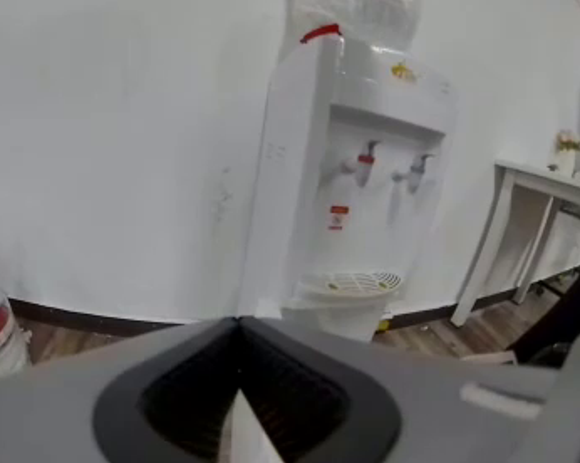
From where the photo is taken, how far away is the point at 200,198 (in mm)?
590

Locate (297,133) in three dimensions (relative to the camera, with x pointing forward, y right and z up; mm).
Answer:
(374, 15, 150)

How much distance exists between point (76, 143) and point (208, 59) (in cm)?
38.1

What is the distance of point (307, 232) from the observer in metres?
0.397

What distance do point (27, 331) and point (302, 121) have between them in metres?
0.978

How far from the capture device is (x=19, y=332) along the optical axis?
1.398 ft

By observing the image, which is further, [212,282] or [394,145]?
[212,282]

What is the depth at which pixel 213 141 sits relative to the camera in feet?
1.789

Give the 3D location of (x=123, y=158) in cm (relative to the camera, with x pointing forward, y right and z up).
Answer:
(48.9, -38.8, 16.8)

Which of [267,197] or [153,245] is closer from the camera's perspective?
[267,197]

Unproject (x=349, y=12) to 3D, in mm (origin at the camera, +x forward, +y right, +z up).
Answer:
(348, 124, 367)

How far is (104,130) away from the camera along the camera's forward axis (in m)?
0.448

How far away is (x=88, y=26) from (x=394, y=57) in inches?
25.27

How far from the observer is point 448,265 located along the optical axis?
1.026m

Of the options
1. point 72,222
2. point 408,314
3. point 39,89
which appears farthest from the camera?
point 408,314

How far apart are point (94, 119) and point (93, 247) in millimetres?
342

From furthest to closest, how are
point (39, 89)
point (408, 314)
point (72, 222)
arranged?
point (408, 314), point (72, 222), point (39, 89)

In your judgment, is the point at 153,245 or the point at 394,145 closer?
the point at 394,145

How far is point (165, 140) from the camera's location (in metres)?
0.507

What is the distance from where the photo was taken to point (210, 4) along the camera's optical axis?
16.34 inches

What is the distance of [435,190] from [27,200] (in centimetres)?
95.3

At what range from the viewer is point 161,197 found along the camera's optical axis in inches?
21.91

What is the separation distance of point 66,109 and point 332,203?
0.628 metres
